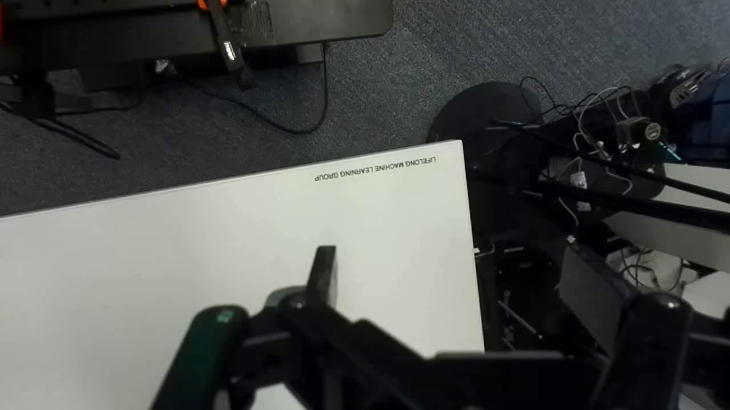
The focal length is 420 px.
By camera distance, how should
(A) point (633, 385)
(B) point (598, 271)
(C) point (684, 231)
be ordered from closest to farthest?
(A) point (633, 385)
(B) point (598, 271)
(C) point (684, 231)

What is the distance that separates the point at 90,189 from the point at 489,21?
1.310 meters

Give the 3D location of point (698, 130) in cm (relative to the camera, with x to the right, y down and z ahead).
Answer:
(84.7, -19.1, 106.7)

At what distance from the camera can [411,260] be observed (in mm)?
565

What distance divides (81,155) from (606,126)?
4.489ft

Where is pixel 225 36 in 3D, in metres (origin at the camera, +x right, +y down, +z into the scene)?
(-0.152, -0.182, 0.451)

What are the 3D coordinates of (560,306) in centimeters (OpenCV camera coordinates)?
(51.0, 26.4, 109.8)

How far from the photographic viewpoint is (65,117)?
1.178 m

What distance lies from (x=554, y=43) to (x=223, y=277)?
4.323 feet

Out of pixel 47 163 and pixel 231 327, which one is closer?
pixel 231 327

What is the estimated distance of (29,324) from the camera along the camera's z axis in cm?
49.3

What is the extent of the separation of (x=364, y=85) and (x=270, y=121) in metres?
0.310

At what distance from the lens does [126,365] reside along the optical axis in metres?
0.521

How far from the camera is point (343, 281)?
55.3 centimetres

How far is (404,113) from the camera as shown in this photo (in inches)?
52.37

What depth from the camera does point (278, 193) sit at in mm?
520

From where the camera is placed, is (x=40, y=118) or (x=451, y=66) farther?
(x=451, y=66)

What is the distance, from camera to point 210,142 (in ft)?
4.104

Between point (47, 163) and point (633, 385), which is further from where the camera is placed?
point (47, 163)

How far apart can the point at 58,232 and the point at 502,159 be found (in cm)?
85.7

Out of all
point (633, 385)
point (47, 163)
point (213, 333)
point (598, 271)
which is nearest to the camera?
point (633, 385)

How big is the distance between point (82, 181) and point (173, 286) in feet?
3.078

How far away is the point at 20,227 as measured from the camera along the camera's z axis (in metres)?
0.475
